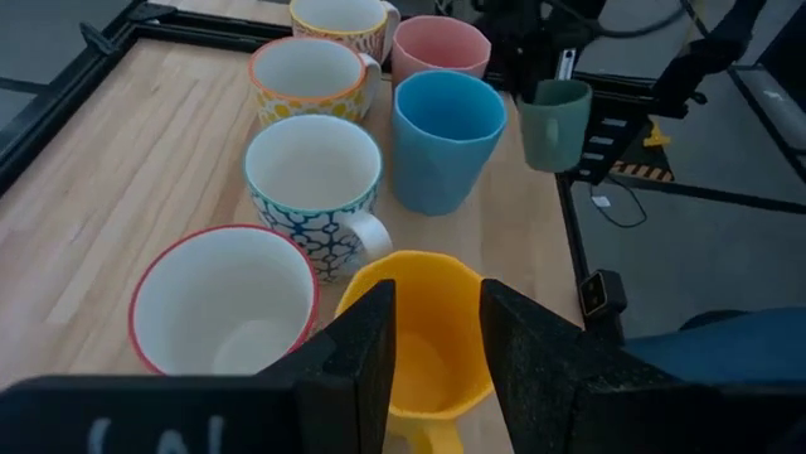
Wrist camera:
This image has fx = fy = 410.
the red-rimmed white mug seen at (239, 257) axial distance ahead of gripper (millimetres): 109
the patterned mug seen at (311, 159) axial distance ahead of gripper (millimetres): 167
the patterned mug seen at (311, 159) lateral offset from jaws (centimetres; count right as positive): -7.2
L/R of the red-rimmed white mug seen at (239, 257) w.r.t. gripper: left
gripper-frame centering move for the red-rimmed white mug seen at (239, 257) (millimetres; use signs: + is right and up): [-102, -36]
